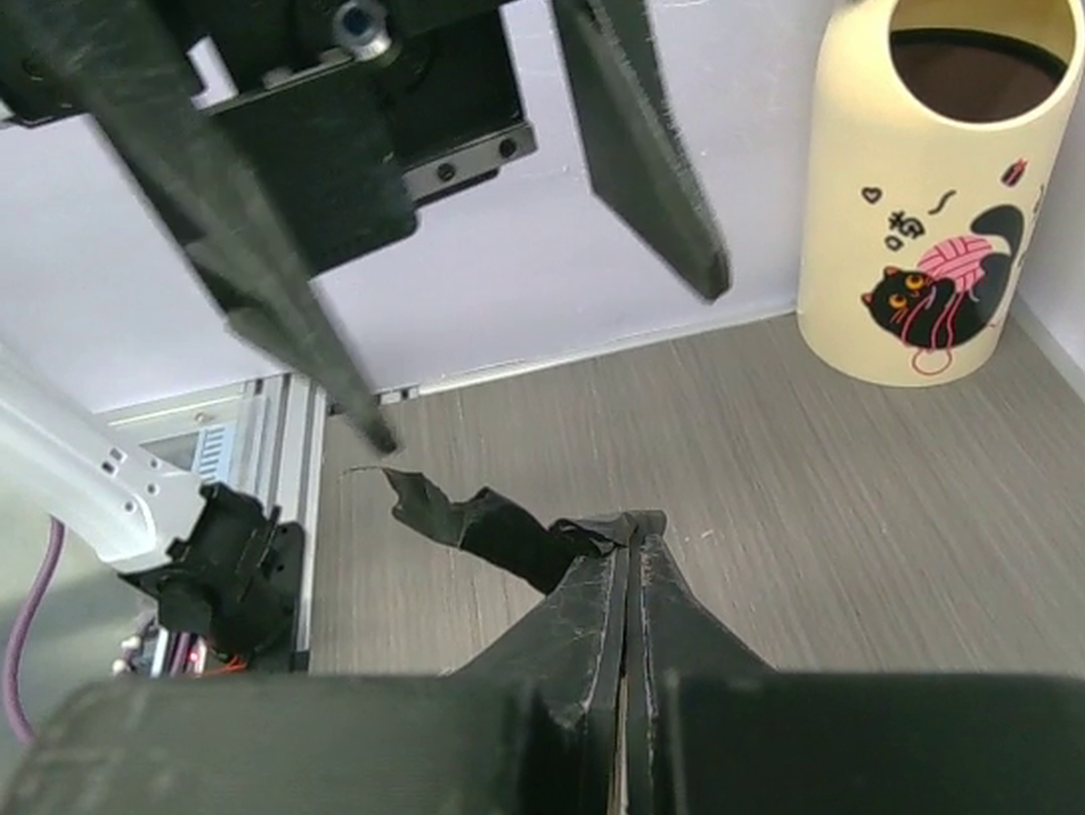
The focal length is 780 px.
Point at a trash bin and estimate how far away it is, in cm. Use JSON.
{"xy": [948, 78], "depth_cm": 65.9}
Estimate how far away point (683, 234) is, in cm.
19.2
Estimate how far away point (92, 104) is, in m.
0.152
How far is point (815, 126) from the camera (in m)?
0.644
